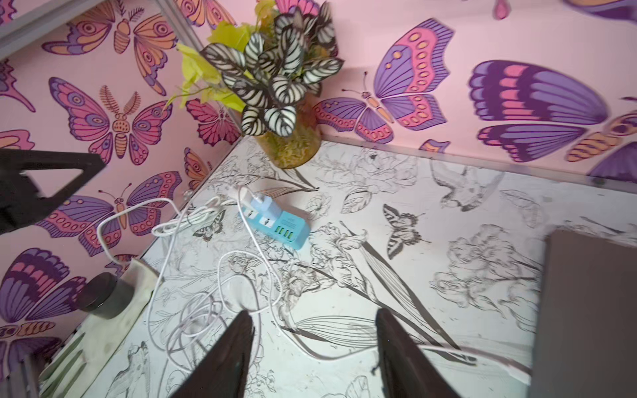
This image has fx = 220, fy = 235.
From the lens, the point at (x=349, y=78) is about 444 millimeters away.
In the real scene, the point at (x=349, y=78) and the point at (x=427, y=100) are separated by 152 millimeters, point to point.
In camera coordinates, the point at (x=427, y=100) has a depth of 396 millimeters.
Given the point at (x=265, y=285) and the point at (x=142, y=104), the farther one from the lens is the point at (x=142, y=104).
